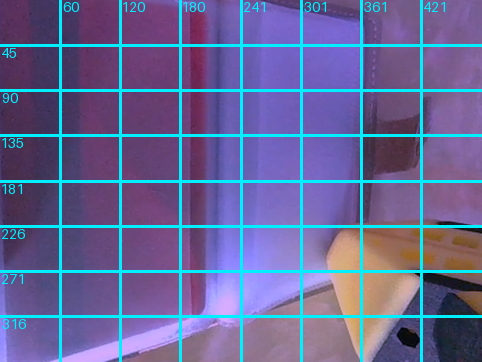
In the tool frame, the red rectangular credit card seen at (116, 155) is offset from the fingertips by 2.4 cm to the left, 1.4 cm up and 2.9 cm forward.
